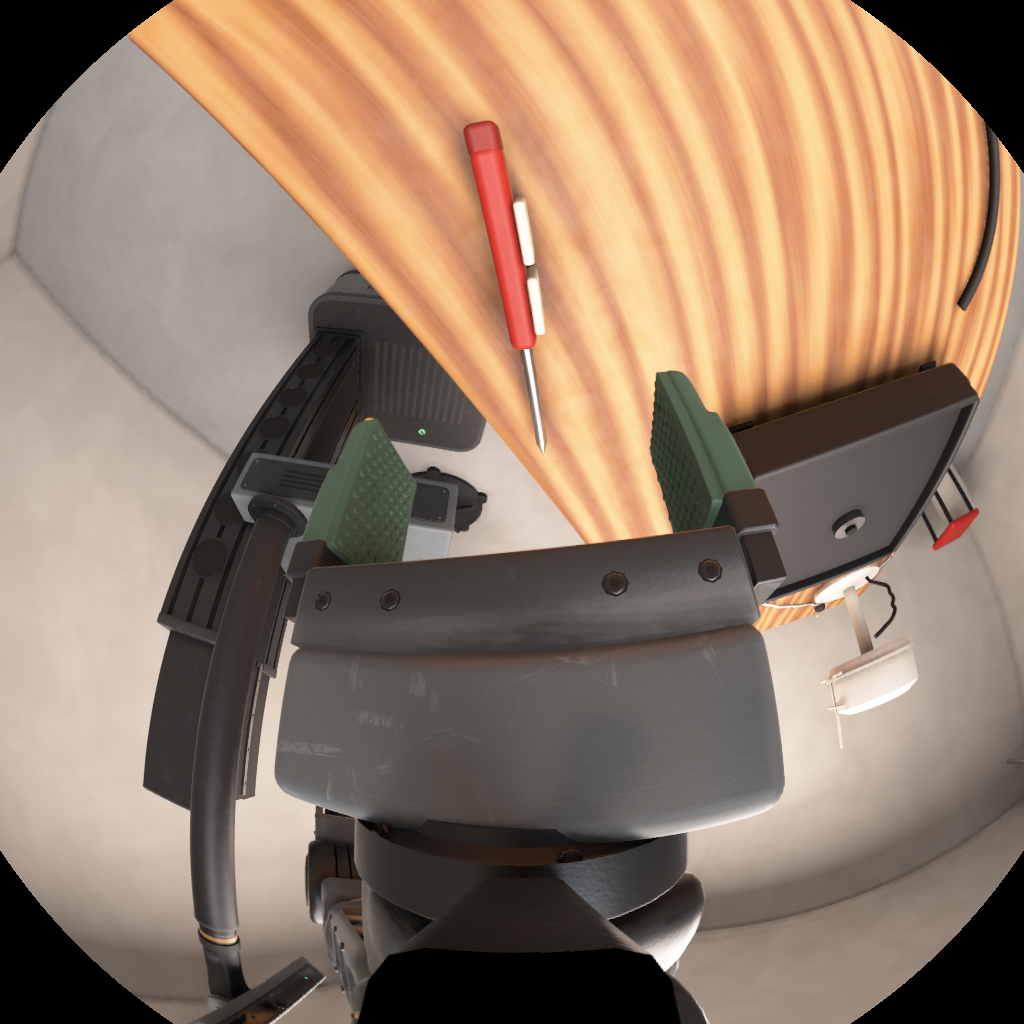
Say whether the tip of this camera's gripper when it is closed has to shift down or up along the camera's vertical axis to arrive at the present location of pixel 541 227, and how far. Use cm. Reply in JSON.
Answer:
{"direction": "up", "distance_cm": 18.9}

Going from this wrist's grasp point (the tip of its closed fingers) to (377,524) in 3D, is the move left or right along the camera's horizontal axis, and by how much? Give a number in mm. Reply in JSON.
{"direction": "left", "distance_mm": 47}

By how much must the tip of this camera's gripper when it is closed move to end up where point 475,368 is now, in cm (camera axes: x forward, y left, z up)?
(20.7, 3.8, 10.9)

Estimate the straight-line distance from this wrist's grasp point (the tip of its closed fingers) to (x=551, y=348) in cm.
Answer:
22.7

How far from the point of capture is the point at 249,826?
0.877m

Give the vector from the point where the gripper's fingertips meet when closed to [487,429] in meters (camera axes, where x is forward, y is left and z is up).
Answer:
(1.232, 0.095, 0.281)

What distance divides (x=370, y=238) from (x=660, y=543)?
30.9cm

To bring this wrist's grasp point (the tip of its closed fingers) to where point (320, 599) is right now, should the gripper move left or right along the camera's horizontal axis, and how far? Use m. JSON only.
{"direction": "left", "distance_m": 0.045}

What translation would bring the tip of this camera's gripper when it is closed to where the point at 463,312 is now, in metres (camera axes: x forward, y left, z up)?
(0.159, 0.045, 0.145)

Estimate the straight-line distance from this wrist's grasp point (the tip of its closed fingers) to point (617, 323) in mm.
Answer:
234

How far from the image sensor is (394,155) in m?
0.169

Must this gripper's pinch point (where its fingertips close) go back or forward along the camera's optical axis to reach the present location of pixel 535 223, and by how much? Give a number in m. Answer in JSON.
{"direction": "forward", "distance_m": 0.093}

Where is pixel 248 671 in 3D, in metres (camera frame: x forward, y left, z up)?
(0.305, 0.287, -0.174)

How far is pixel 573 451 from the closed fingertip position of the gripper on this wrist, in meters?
0.309

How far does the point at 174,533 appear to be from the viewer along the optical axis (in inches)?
43.60

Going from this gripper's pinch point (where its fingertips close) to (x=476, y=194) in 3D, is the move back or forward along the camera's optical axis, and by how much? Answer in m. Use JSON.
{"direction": "forward", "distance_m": 0.073}

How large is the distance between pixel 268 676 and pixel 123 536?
1.180 m

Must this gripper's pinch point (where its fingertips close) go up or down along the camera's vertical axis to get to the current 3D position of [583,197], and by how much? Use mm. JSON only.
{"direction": "up", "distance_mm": 206}

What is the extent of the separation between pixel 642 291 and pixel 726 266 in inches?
3.28

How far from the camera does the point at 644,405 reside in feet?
1.203
